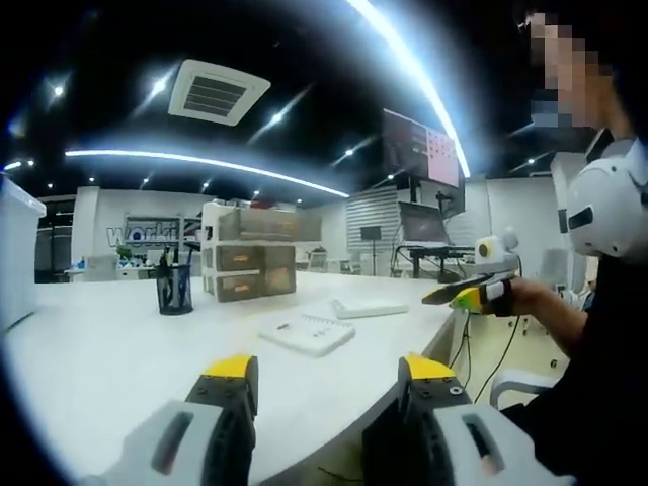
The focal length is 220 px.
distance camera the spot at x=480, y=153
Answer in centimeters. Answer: 296.7
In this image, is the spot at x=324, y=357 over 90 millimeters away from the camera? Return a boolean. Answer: True
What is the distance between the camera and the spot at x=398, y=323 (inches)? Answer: 12.6
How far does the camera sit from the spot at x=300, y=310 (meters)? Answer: 0.421
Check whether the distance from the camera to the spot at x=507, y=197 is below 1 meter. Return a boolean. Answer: False
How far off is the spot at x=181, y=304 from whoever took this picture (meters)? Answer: 0.344
